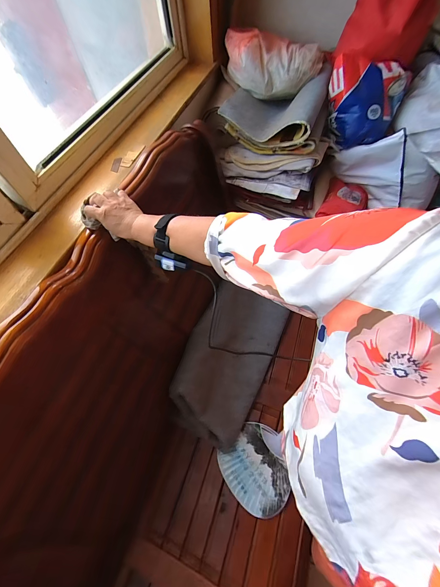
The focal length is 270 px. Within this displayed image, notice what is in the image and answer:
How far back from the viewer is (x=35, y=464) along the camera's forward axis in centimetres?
54.6

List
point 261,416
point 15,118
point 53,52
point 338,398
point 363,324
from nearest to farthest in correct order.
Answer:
point 363,324, point 338,398, point 261,416, point 53,52, point 15,118

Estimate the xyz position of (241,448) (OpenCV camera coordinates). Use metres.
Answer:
(0.065, 0.457, 0.857)

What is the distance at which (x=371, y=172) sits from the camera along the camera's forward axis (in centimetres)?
86.9

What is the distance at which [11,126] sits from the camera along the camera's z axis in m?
1.445

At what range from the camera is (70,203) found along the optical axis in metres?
0.599

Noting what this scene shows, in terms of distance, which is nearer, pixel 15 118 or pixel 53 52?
pixel 53 52

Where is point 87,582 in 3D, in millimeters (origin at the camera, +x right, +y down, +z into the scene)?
(-300, 641, 675)

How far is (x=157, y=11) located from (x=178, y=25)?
0.074m

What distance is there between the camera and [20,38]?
1.103 metres

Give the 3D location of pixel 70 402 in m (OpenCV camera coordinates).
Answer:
(-0.314, 0.221, 0.585)

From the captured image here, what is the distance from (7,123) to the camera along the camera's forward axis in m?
1.429

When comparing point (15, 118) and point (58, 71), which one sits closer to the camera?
point (58, 71)

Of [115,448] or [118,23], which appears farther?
[118,23]

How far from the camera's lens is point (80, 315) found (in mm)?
545

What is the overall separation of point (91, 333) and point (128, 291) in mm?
126

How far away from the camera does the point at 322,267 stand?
0.843ft

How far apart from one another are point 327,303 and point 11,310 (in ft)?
1.727

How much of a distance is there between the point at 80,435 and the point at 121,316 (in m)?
0.272

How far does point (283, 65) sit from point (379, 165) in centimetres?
47.3

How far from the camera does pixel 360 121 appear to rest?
0.804 meters

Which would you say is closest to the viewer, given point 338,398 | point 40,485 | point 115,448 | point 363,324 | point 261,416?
point 363,324

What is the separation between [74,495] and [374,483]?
675 mm
